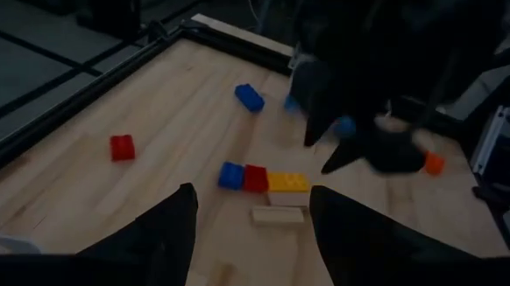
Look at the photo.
**Question for the scene: gripper goes 200 mm ahead in its facing direction — is the yellow brick still beyond it? Answer yes or no.**
Yes.

**Is the gripper to the left of the yellow brick in the image? Answer yes or no.**
Yes.

**How far apart are the fingertips and the red block at pixel column 256, row 182?**
Roughly 301 mm.

